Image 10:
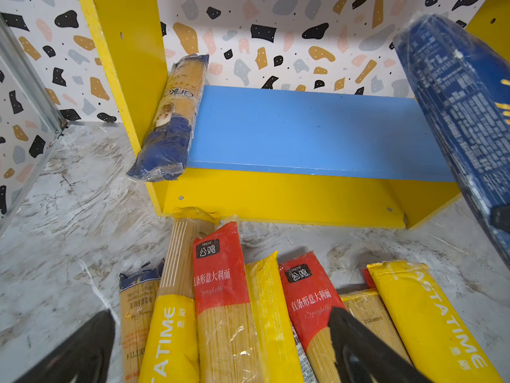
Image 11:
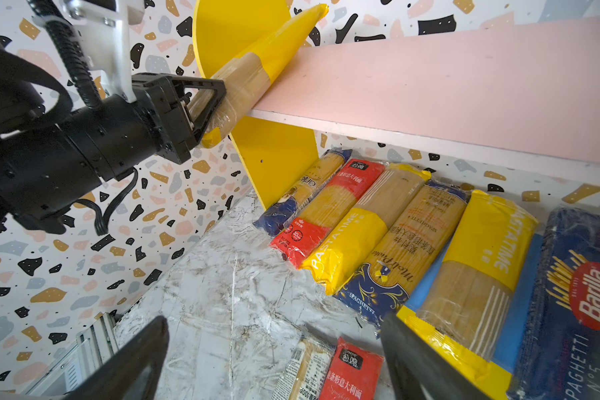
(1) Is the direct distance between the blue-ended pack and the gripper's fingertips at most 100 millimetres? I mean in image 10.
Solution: no
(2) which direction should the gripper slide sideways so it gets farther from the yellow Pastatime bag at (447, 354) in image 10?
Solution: left
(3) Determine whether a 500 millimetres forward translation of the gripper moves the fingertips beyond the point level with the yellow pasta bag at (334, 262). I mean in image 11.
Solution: yes
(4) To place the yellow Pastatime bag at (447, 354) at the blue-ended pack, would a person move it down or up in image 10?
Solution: up
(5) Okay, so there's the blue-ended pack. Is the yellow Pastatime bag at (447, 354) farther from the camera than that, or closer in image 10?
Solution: farther
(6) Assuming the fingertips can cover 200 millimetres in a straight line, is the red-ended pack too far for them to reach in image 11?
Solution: yes
